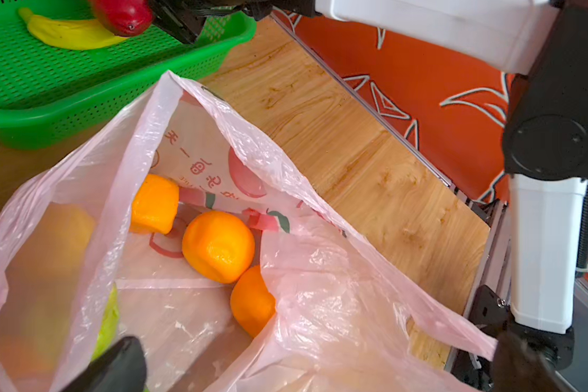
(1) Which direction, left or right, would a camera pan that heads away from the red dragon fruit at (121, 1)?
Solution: right
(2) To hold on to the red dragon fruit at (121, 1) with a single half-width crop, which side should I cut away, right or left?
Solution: right
